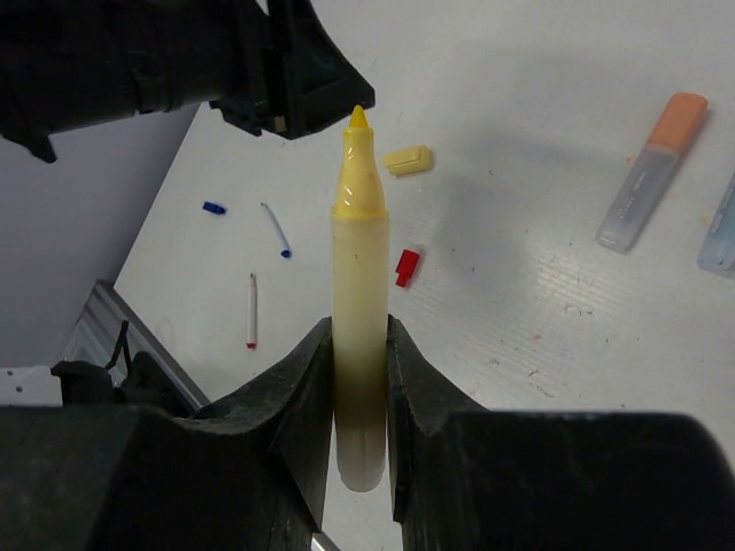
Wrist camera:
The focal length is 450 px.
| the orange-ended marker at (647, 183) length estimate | 11.8 centimetres |
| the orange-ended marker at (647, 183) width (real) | 2.6 centimetres |
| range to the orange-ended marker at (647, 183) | 31.7 centimetres |
